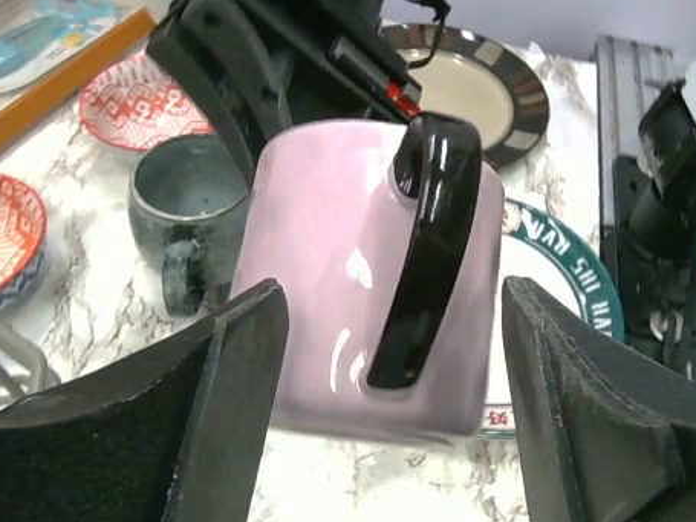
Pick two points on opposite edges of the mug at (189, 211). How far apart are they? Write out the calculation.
Actual size ≈ 10.6 cm
Edges: (159, 144), (222, 283)
Size in pixels = √((222 - 159)² + (283 - 144)²) = 153 px
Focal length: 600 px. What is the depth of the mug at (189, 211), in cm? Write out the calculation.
Distance = focal length × actual size / size in pixels = 600 × 10.6 / 153 = 41.6 cm
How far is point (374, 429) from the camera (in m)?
0.159
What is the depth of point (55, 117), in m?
0.533
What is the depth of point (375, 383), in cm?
15.1
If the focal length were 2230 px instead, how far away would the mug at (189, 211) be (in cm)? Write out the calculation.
Distance = focal length × actual size / size in pixels = 2230 × 10.6 / 153 = 154.5 cm
